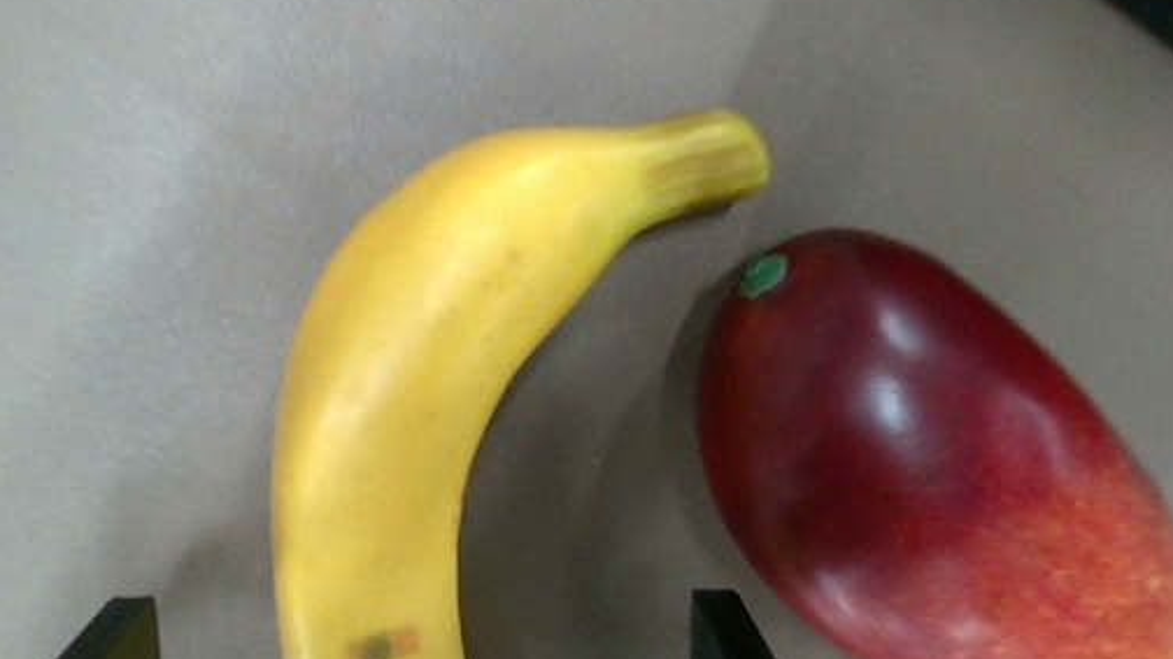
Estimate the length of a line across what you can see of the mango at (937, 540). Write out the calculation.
True size ~ 5.7 cm
Edges: (843, 649), (1073, 383)
Size in pixels = sqrt((1073 - 843)**2 + (649 - 383)**2) = 352 px
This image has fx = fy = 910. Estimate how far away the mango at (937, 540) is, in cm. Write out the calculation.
Depth = focal length * true size / size in pixels = 910 * 5.7 / 352 = 14.7 cm
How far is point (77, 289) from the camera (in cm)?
16.7
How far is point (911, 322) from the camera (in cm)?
14.1
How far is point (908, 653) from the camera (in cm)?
14.4
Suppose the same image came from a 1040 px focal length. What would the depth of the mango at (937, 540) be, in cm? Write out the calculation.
Depth = focal length * true size / size in pixels = 1040 * 5.7 / 352 = 16.8 cm
